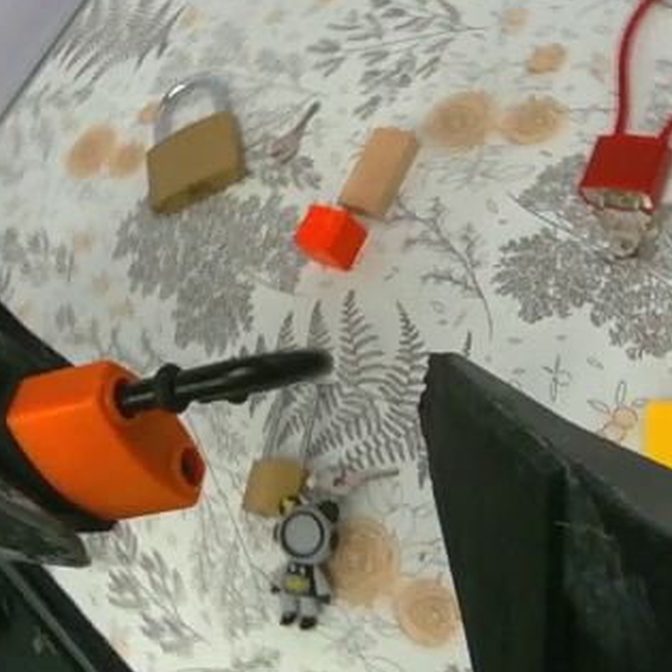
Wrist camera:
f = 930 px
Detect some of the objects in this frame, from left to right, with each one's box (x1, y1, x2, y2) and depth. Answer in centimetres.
1. brass padlock: [145, 77, 245, 213], 58.5 cm
2. small toy figure: [271, 495, 341, 629], 42.5 cm
3. orange cube: [294, 205, 367, 271], 48.5 cm
4. wooden block: [339, 128, 420, 220], 50.5 cm

